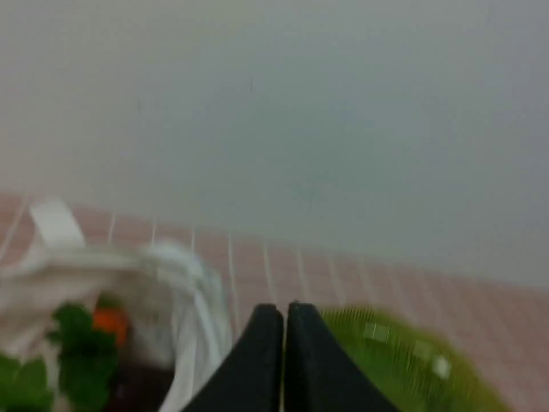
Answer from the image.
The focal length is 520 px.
By my estimate, pixel <298, 347> is 94 millimetres from the camera.
Pixel <295, 328> is at a depth of 101 millimetres.
Between pixel <298, 347> and pixel <312, 323>, the distance is 10 millimetres.
The camera is separated from pixel <294, 341> by 98 millimetres.
Relative to the camera, pixel <351, 375> sits at a depth of 85 millimetres.
In the real scene, pixel <351, 375> and pixel <275, 340> are separated by 17 millimetres, point to point.
Pixel <275, 340> appears at a camera distance of 96 millimetres.
